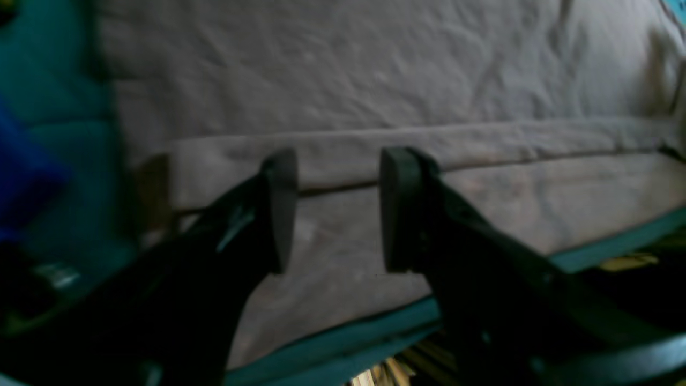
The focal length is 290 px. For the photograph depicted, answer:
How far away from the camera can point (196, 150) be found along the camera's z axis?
0.175m

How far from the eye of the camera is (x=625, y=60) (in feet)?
0.981

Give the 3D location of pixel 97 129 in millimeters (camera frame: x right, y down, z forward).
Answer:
(-151, -40, 173)

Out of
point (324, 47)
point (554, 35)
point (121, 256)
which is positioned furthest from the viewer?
point (554, 35)

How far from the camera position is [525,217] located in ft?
0.771

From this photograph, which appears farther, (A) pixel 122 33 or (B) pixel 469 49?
(B) pixel 469 49

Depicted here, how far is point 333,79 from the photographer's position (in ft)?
0.708

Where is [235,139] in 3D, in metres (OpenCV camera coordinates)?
(-0.073, -0.036, 0.186)

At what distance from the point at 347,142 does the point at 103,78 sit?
157 millimetres

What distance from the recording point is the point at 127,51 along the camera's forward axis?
184 mm

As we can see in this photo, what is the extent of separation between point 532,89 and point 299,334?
280mm

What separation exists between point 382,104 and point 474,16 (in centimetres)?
13.1

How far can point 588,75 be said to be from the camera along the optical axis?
0.925 ft

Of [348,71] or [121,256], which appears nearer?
[121,256]

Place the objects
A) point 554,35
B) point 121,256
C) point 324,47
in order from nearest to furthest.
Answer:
point 121,256 < point 324,47 < point 554,35

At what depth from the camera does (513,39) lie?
0.871ft

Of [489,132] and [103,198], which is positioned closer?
[103,198]

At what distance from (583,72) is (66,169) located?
42.0cm

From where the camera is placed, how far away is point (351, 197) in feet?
0.667

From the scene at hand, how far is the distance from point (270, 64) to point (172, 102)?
0.070 meters

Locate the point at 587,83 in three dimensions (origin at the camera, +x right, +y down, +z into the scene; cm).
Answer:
(23.2, -11.0, 28.0)

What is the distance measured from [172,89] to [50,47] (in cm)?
7.3

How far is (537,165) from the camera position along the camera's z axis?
24.7cm
